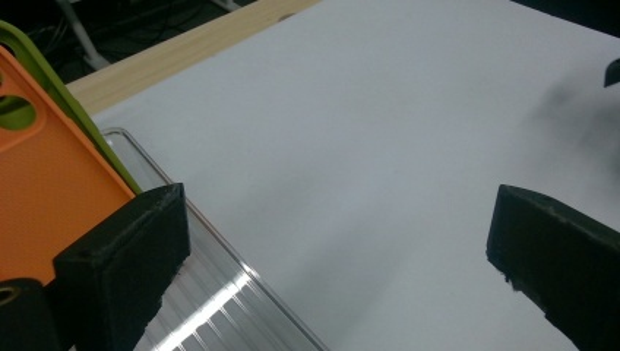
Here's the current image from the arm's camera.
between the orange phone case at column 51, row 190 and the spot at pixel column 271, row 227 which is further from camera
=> The spot at pixel column 271, row 227.
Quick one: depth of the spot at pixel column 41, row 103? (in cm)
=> About 16.0cm.
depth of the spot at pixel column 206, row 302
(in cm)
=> About 20.8cm.
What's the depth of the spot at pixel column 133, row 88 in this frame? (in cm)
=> About 36.3cm.
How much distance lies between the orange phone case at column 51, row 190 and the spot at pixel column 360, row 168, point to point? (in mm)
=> About 213mm.
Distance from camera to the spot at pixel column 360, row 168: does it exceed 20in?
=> No.
